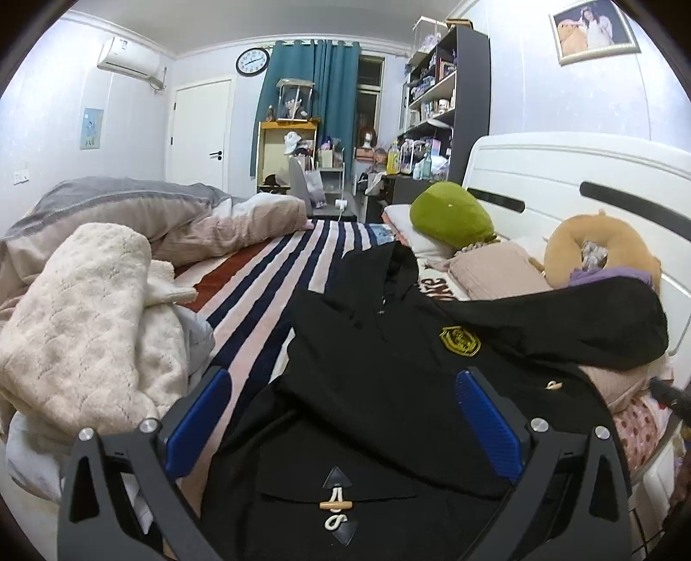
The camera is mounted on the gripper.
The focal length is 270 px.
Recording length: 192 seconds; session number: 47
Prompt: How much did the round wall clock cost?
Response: Can't tell from the photo

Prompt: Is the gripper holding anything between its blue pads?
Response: No, its jaws are open over the black coat

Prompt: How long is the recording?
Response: The recording is 192 seconds long.

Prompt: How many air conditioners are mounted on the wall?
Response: One

Prompt: From this vantage point, how far off is the black coat at (389, 367) (cm)? No need to be exact. Answer in a sentence.
Response: It's about 39 cm away.

